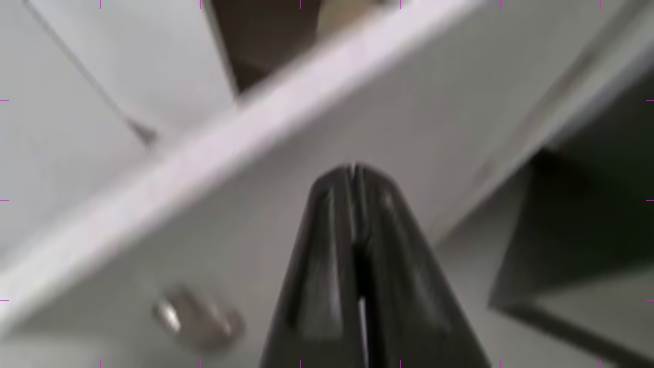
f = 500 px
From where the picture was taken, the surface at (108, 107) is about 40 in away.
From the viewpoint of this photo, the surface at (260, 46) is 25 in away.
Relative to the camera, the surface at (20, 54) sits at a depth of 42 in.
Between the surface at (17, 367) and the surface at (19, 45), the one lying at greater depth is the surface at (19, 45).
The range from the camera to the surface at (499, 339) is 35 in.
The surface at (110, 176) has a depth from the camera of 38 in.
